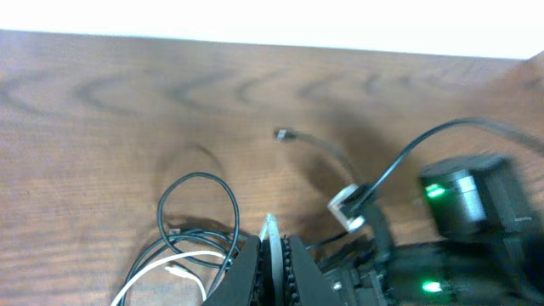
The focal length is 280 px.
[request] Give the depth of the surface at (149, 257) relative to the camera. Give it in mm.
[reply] About 309 mm.
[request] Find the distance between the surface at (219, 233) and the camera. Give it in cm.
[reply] I'd say 33.7 cm.
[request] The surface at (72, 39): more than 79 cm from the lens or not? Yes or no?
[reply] No
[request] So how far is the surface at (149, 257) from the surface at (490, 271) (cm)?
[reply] I'd say 32.4 cm.
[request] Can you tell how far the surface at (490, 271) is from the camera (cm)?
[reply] Estimated at 21.0 cm.
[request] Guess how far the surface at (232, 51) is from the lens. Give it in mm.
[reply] 442 mm from the camera.
